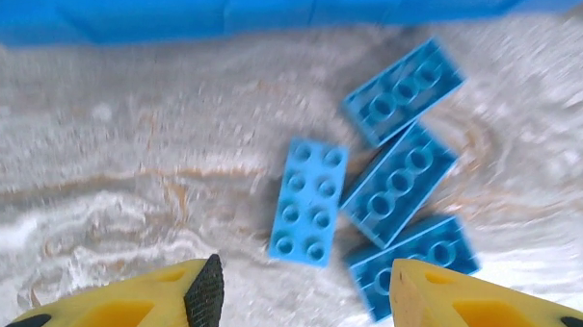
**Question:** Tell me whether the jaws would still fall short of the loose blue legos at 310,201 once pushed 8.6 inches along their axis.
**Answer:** no

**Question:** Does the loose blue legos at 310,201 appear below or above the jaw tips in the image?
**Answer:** above

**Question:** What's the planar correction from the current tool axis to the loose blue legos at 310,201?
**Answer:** right 0.2 inches and down 1.7 inches

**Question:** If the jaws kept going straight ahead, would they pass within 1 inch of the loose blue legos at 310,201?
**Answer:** no

